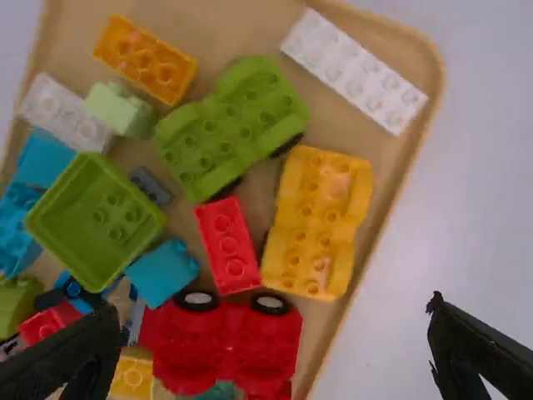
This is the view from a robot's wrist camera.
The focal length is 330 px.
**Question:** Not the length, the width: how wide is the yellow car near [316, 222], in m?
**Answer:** About 0.053 m across.

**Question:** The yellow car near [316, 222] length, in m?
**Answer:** around 0.095 m

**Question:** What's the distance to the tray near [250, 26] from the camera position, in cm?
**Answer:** Its depth is about 21.9 cm.

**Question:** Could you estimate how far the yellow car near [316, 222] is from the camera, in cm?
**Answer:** Roughly 20.7 cm.

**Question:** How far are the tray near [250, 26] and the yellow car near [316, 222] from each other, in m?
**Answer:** It comes to 0.139 m.

